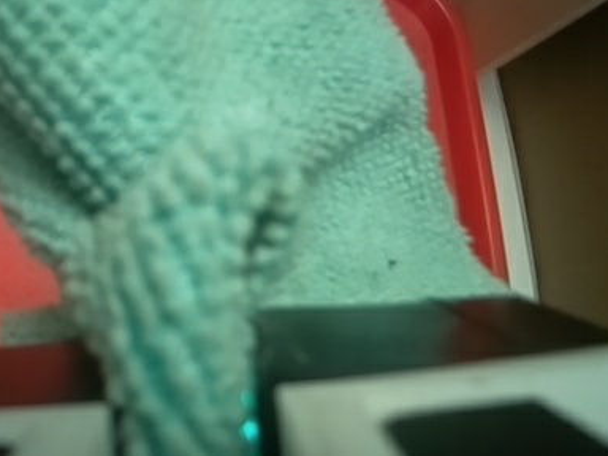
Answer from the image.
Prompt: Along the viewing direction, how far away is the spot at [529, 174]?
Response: 37.2 cm

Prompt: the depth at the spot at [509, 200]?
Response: 37.1 cm

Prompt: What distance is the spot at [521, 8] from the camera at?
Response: 32.8 cm

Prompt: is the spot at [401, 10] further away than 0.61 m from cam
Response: no

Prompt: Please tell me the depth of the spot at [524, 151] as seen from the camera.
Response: 37.4 cm

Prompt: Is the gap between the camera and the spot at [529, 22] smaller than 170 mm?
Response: no

